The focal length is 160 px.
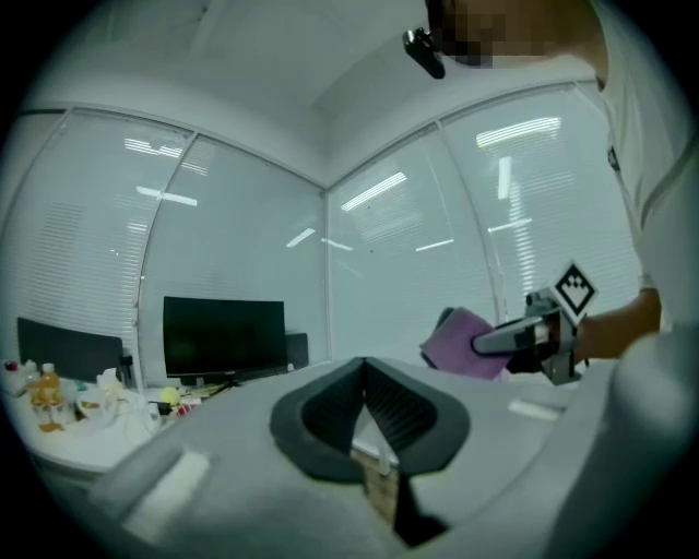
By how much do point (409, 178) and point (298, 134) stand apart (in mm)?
1369

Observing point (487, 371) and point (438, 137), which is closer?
point (487, 371)

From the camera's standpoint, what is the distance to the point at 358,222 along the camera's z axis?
1284 mm

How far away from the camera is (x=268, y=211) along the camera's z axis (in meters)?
1.140

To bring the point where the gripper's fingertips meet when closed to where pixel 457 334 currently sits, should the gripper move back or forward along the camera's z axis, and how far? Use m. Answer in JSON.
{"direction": "forward", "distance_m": 0.112}

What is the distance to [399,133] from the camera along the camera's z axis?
109.0 centimetres

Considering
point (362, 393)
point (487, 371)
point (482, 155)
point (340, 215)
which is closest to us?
point (362, 393)

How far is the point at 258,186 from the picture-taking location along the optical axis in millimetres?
1086

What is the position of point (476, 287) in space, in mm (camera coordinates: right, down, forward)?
(617, 48, 732)

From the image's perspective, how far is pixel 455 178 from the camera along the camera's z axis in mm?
822

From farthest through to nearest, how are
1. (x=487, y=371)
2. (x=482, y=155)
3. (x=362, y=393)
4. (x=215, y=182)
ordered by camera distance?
(x=215, y=182)
(x=482, y=155)
(x=487, y=371)
(x=362, y=393)

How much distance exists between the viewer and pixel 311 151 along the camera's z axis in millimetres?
1519

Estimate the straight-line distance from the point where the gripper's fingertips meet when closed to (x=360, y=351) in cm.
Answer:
114.0

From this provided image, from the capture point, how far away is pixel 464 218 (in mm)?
792

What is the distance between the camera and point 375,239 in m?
1.166

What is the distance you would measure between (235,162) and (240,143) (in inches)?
7.87

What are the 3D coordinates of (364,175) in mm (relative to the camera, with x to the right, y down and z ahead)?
(75, -903, 1303)

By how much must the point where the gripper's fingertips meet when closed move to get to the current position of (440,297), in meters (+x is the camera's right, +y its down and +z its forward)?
(0.461, 0.053, 0.738)

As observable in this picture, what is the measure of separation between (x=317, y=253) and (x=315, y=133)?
5.070 feet

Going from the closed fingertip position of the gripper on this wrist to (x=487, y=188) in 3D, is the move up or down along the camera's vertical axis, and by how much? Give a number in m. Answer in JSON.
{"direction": "up", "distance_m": 0.553}

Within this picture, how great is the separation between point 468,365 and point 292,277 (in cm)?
123.3

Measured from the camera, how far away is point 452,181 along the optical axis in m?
0.837

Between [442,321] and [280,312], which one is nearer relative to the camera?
[442,321]

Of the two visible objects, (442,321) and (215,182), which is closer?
(442,321)

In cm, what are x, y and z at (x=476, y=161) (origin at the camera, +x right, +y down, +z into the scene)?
(72.4, -70.4, 72.9)

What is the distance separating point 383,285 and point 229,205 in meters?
1.204

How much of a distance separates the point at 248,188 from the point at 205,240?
1.687 ft
